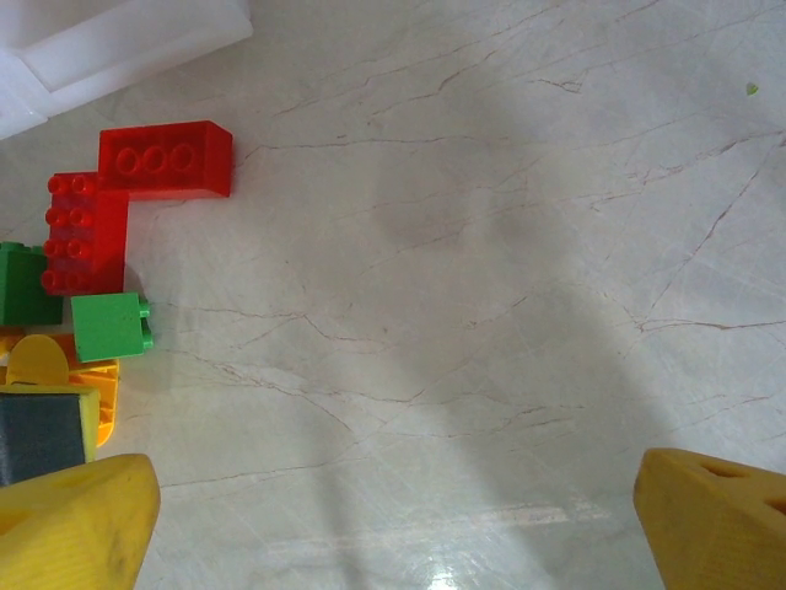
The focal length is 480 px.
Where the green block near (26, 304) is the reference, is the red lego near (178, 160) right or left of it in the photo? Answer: Right
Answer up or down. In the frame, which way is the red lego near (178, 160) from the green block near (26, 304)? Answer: Up
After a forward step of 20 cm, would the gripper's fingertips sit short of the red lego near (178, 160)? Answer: No
